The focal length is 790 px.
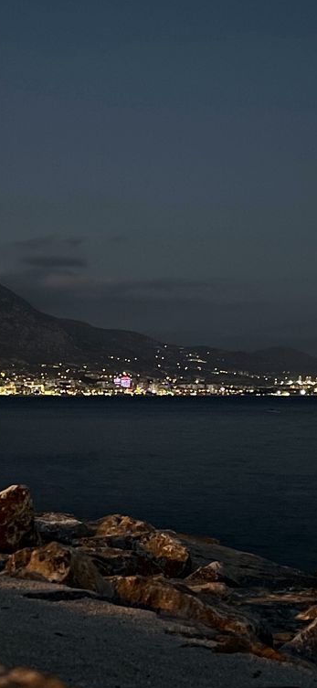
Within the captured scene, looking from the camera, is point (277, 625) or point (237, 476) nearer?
point (277, 625)

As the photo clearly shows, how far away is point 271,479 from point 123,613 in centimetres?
4355

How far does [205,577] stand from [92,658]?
10217 millimetres

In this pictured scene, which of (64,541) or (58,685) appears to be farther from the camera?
(64,541)

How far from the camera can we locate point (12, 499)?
56.5 ft

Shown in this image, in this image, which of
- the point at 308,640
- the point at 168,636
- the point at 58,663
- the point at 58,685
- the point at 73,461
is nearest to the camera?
the point at 58,685

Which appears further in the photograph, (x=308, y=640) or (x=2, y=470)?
(x=2, y=470)

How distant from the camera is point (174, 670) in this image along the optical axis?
24.7ft

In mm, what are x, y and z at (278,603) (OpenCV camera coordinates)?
(2578, 5595, 16633)

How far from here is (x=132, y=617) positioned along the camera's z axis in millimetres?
10310

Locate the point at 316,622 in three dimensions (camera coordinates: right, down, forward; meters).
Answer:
(2.37, 4.18, 11.58)

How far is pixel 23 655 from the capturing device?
7.40 metres

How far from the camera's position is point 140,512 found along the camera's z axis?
3940 cm

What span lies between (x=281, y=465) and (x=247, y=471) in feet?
16.6

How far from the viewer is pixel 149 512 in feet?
129

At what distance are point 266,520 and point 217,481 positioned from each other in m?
14.6

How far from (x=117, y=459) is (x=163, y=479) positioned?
14.8 m

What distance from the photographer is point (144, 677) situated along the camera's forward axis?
23.4 ft

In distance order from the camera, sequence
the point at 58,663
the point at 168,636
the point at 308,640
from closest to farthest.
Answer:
the point at 58,663 → the point at 168,636 → the point at 308,640

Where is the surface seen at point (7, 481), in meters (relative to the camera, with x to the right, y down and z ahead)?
(-9.91, 9.14, 50.94)

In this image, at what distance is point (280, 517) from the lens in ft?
122

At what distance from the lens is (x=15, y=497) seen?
1730cm

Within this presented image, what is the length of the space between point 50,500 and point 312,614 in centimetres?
2991
